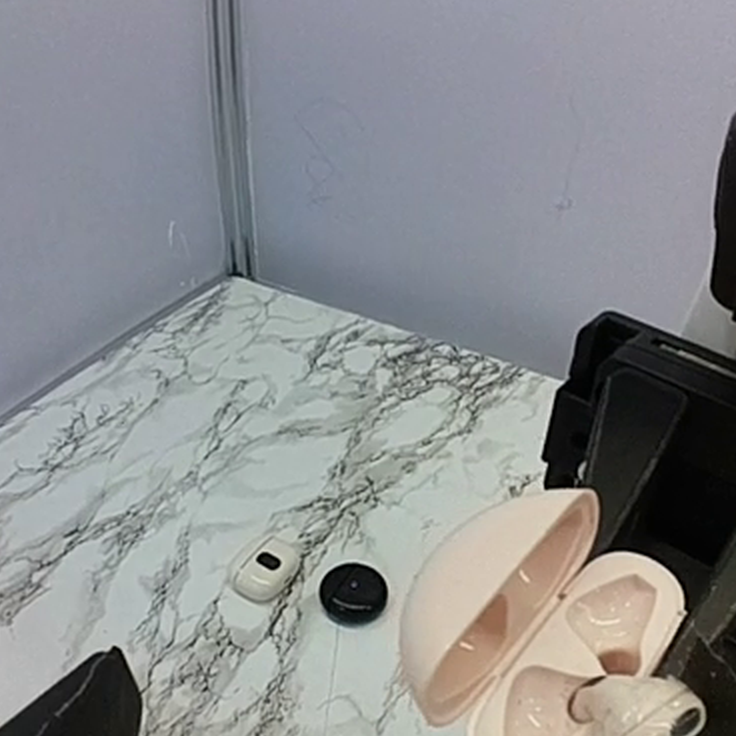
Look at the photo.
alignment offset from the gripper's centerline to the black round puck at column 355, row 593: Left by 3.6 cm / down by 27.1 cm.
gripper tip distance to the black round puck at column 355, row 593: 39.7 cm.
